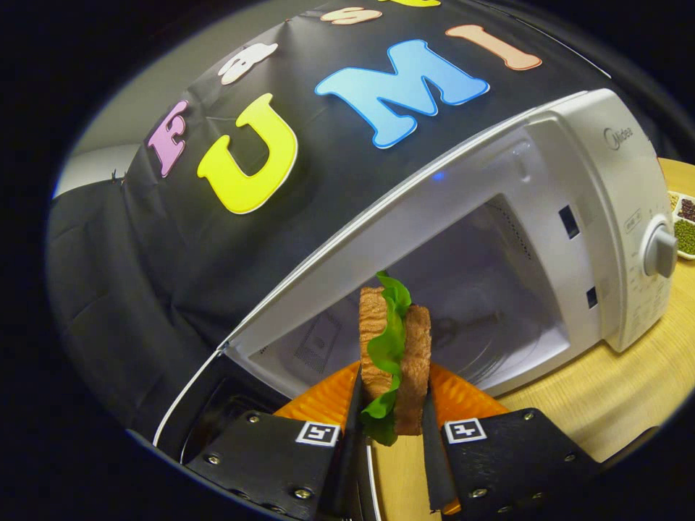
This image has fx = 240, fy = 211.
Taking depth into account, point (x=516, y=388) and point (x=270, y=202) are 60.0 centimeters apart.
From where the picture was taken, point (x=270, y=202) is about 52.4 centimeters away.
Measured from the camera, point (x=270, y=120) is 46.6 centimeters away.
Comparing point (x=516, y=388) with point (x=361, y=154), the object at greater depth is point (x=361, y=154).
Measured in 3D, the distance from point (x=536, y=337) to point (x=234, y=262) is 66.4 centimeters.
